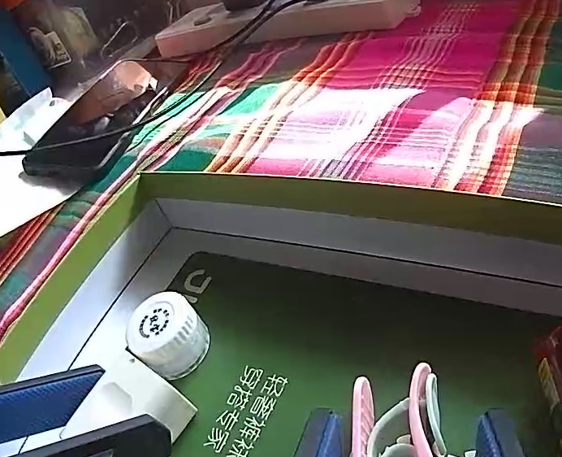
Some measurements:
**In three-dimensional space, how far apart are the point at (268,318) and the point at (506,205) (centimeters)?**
9.2 centimeters.

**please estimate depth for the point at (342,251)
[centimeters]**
18.5 centimeters.

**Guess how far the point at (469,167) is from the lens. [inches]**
8.2 inches.

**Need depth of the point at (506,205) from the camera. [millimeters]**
136 millimeters.

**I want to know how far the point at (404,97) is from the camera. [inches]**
10.6 inches.

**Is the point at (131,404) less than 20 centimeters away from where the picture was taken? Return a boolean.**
True

